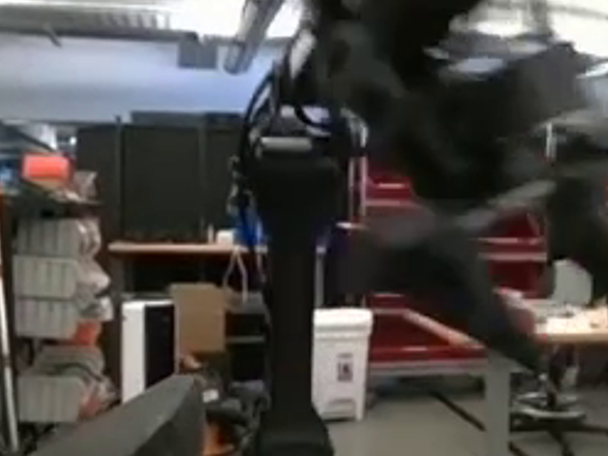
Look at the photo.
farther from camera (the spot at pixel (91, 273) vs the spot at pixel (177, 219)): the spot at pixel (177, 219)
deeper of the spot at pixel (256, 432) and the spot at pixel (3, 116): the spot at pixel (3, 116)
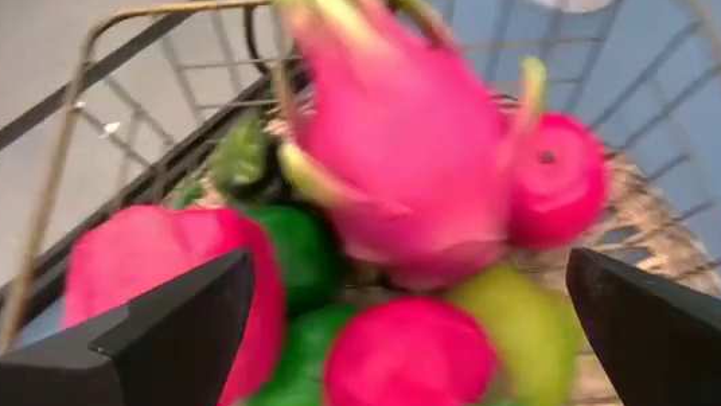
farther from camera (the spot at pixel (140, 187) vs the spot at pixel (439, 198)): the spot at pixel (140, 187)
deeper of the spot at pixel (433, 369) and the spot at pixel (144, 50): the spot at pixel (144, 50)
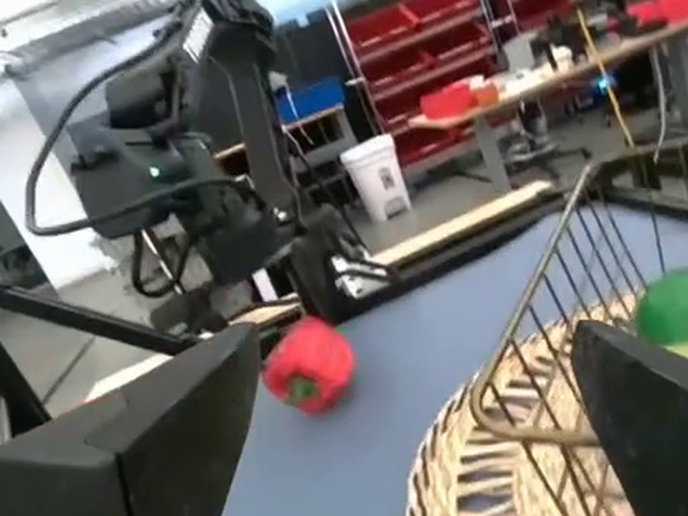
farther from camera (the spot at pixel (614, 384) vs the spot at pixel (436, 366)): the spot at pixel (436, 366)
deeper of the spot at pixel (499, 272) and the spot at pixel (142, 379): the spot at pixel (499, 272)
